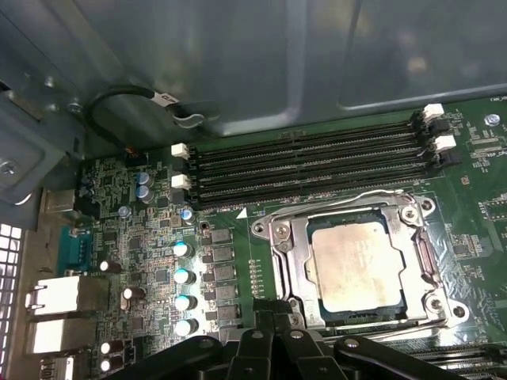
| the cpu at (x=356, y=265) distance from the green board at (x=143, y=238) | 123 millimetres |
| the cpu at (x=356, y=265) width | 50 millimetres |
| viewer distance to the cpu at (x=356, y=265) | 163 millimetres |
